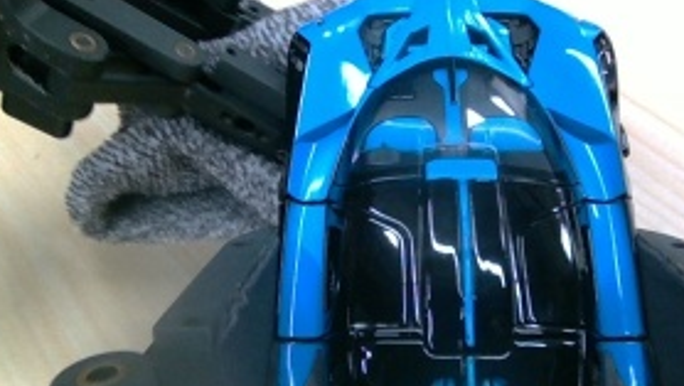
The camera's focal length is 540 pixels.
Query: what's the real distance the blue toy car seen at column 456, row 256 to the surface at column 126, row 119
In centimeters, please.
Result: 11.1
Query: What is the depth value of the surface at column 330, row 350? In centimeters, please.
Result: 7.9
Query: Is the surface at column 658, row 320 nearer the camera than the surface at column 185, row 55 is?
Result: Yes
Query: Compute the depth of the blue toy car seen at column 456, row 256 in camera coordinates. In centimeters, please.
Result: 7.8
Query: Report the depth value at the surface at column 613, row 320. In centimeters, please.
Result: 7.5
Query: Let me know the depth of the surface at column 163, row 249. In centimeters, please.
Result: 22.2
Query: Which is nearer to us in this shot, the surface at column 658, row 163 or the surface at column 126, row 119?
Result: surface at column 126, row 119
